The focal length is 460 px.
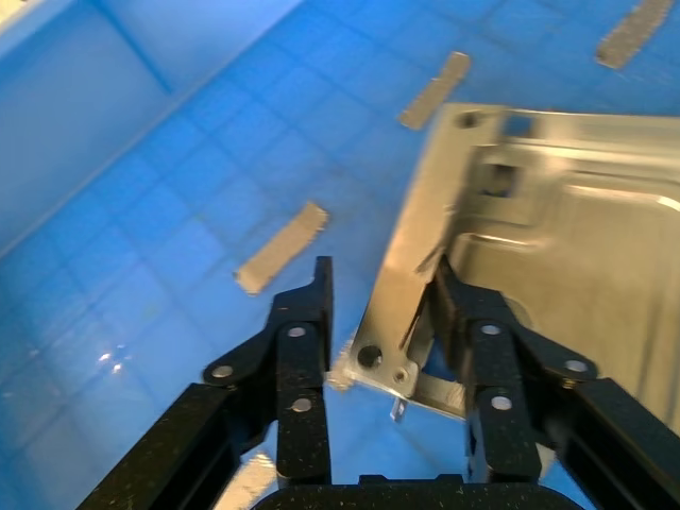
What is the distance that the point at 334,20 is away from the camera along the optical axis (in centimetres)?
24.1

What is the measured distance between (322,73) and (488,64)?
3.07 inches

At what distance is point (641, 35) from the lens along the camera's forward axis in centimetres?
19.4

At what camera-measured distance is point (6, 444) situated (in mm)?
185

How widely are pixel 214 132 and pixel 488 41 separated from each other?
0.14 m

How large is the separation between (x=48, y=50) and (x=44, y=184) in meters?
0.06

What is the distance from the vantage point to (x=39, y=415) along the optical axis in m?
0.19

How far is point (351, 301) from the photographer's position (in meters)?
0.17

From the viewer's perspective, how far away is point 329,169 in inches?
7.95

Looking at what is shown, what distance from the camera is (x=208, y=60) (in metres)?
0.24

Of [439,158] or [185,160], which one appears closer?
[439,158]

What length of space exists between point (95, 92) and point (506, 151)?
0.591ft

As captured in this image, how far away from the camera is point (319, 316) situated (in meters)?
0.12

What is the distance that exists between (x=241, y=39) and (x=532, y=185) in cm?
16.6

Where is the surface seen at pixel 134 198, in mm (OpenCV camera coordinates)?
(-97, -27, 221)

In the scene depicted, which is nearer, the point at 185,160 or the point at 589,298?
the point at 589,298

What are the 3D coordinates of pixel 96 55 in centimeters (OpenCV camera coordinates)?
(-10.5, -8.6, 20.2)

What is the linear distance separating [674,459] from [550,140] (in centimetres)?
11.9

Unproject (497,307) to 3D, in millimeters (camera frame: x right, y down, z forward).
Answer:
(44, 15, 127)

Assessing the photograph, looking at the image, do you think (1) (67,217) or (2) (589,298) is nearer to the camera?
(2) (589,298)

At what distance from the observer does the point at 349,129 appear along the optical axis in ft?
0.69
